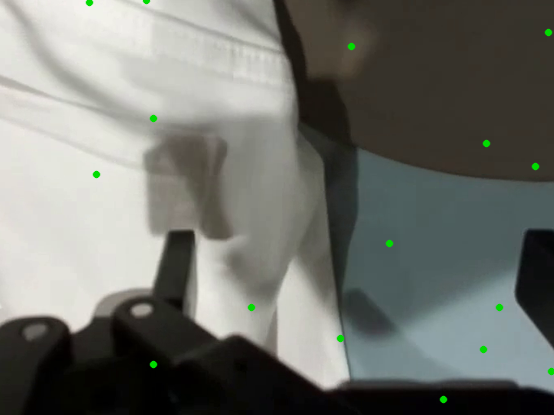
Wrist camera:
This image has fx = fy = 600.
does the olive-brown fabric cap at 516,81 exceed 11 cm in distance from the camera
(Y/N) Y
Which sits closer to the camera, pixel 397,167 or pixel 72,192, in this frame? pixel 72,192
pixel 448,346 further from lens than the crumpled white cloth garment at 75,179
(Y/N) Y
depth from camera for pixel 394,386 around 10.0 cm
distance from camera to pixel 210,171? around 18.3 cm
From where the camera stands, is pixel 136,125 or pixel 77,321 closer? pixel 136,125
